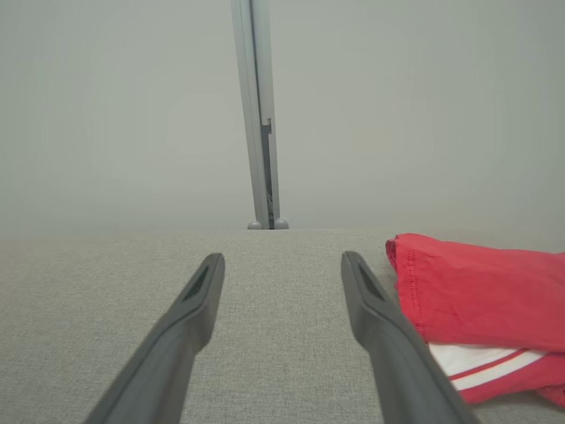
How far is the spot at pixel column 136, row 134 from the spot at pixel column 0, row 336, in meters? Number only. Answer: 0.549
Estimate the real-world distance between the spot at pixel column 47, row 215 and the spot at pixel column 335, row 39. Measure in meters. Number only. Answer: 0.899
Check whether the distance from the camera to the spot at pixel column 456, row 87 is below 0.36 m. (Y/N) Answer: N.
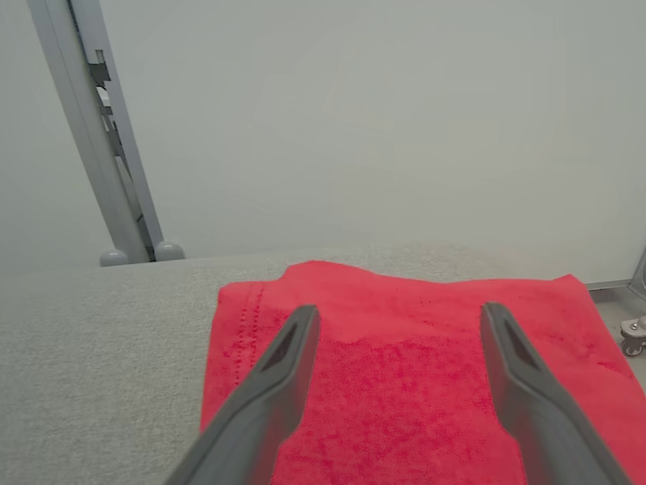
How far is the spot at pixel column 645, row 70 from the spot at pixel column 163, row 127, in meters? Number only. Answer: 0.746
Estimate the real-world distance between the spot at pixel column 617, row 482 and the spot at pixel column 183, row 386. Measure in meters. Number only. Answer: 0.225
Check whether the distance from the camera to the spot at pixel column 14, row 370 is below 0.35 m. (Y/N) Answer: Y.
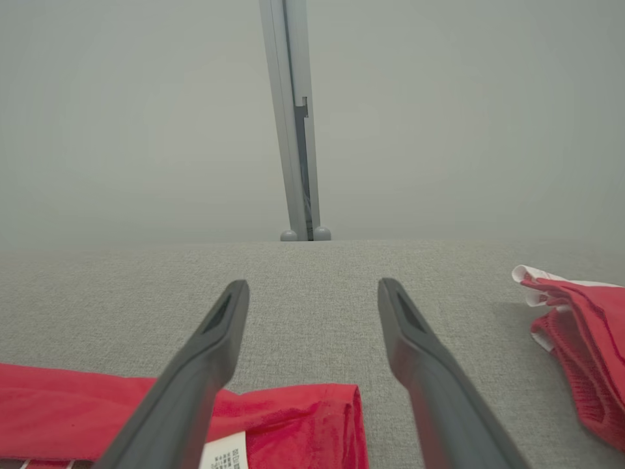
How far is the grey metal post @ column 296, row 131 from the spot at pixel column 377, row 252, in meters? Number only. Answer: 0.362
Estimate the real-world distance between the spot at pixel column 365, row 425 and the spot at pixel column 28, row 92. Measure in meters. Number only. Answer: 0.843
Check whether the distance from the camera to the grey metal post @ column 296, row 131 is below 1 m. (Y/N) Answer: Y.
